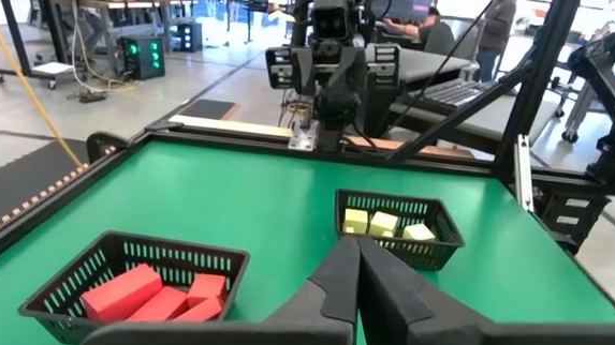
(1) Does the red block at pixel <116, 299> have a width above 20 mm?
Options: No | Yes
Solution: Yes
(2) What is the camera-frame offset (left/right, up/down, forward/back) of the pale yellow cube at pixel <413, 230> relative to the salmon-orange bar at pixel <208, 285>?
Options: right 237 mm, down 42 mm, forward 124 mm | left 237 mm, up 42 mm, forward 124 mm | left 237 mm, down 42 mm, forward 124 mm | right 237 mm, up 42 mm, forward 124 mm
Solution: right 237 mm, up 42 mm, forward 124 mm
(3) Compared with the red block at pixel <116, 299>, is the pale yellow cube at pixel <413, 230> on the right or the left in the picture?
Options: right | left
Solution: right
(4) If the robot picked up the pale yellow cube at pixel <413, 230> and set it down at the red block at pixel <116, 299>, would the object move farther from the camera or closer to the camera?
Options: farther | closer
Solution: closer
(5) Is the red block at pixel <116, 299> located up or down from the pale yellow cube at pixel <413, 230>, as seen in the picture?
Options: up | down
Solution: down
